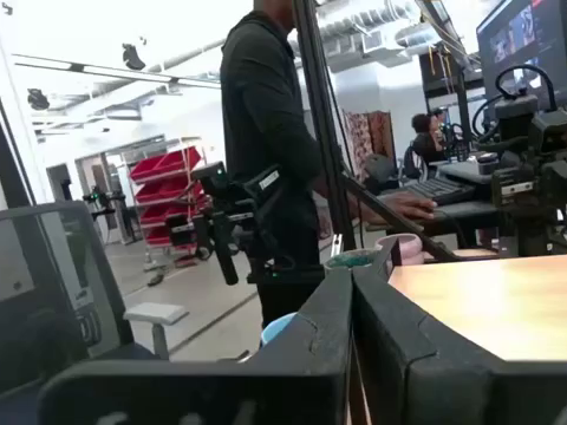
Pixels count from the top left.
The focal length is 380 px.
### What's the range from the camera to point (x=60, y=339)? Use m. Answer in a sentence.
The camera is 1.223 m from point (x=60, y=339).

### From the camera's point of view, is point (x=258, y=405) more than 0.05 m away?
no

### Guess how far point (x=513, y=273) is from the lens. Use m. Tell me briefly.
Roughly 0.328 m from the viewpoint.

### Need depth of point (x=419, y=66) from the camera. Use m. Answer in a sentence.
I'd estimate 4.811 m.

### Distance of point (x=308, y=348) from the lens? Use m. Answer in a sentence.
It's roughly 0.061 m from the lens.

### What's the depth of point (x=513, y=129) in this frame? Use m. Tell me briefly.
Depth: 0.548 m.

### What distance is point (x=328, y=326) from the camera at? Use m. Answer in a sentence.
It's about 0.069 m away.

